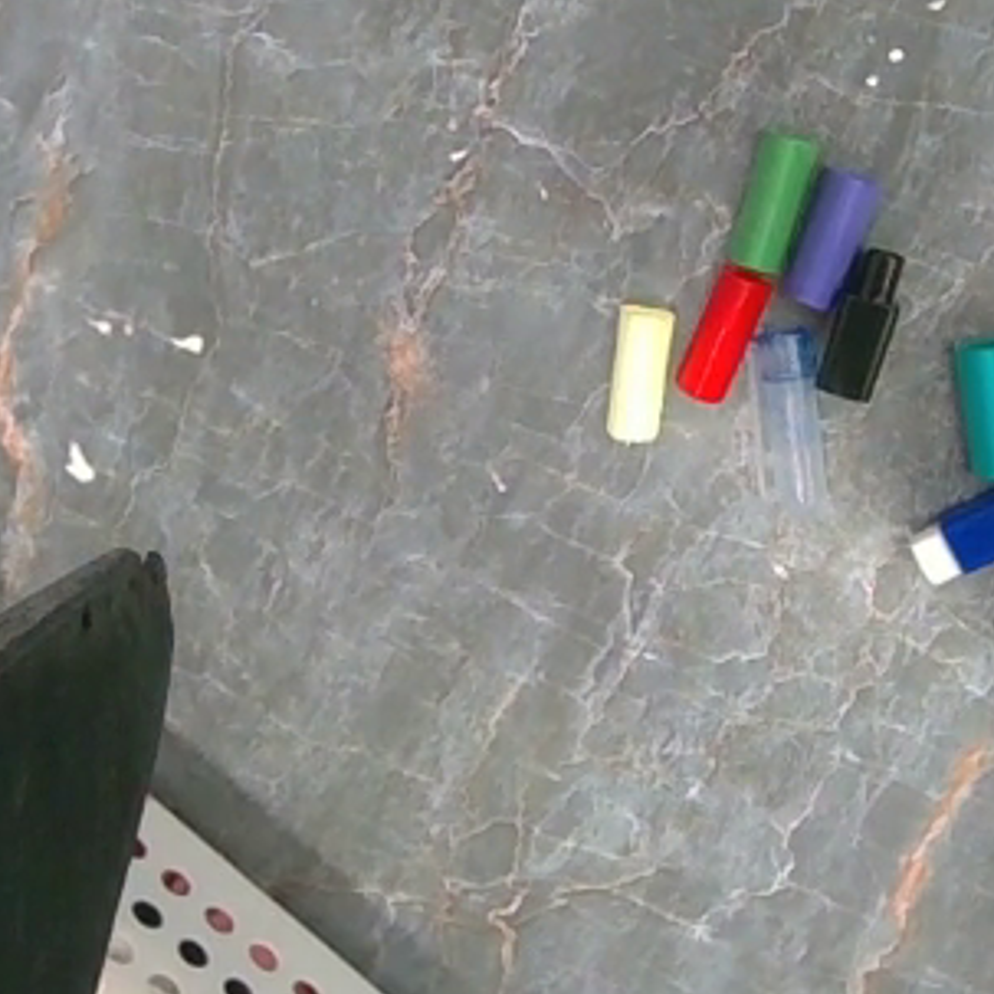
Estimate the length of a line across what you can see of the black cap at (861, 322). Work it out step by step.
True size ≈ 3.4 cm
Endpoints: (837, 396), (886, 250)
Size in pixels = sqrt((886 - 837)^2 + (396 - 250)^2) = 154 px
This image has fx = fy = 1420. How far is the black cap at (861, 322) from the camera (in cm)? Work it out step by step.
Depth = focal length * true size / size in pixels = 1420 * 3.4 / 154 = 31.4 cm
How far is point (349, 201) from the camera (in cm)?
34.2
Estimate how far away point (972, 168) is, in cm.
31.2
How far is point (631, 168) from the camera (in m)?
0.33
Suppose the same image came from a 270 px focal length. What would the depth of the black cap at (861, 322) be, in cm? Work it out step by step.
Depth = focal length * true size / size in pixels = 270 * 3.4 / 154 = 6.0 cm
